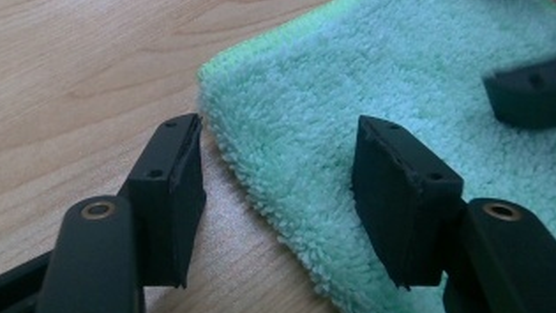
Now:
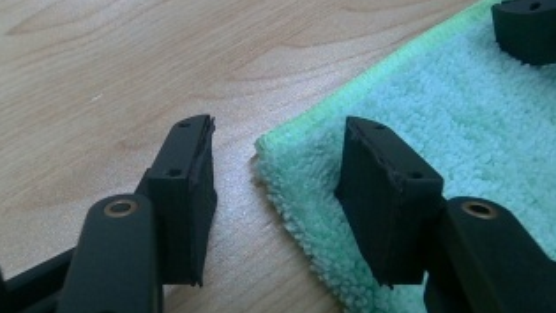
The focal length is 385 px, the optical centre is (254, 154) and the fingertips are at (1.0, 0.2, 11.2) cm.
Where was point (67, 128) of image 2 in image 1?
[20, 81]
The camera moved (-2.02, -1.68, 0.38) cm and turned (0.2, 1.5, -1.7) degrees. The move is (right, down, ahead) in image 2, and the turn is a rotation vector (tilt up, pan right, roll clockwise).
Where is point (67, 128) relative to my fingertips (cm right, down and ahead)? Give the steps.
In image 1: (20, 81)
Lens distortion: small
Corrected for the turn = (20, 81) rotated by (-0.2, -1.5, 1.7) degrees = (8, 74)
Disparity in x = 8 - 67 = -59 px
Pixels from centre = 8 - 254 = -246 px
Depth = (focal length * move right - pixels from centre * move ahead) / disparity = (385 * (-2.02) - (-246) * 0.38) / (-59) = (-777.7 - (-93.48)) / (-59) = -684.22 / (-59) = 11.6 cm
Right of the camera = (x - centre x) * depth / focal length = (67 - 254) * 11.6 / 385 = -5.6 cm
Down from the camera = (y - centre y) * depth / focal length = (128 - 154) * 11.6 / 385 = -0.8 cm
From the fingertips = (right, down, depth) - fingertips = (-5.6, -0.8, 11.6) - (1.0, 0.2, 11.2) = (-6.6, -1.0, 0.4) cm
If I closed now, would that point be between the fingertips? no
